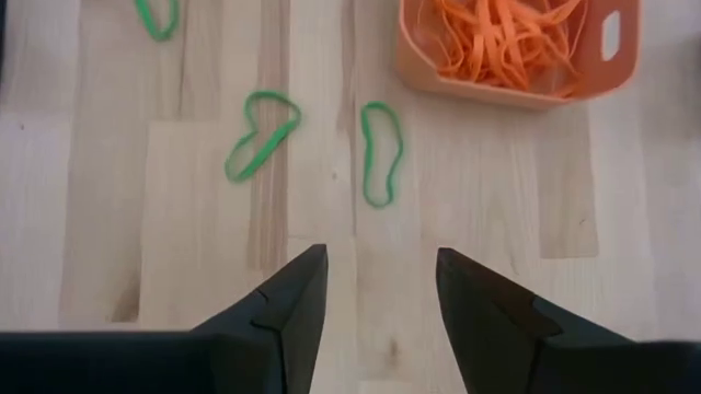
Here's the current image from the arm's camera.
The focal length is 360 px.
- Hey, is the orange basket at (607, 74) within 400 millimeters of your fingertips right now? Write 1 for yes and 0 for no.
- 1
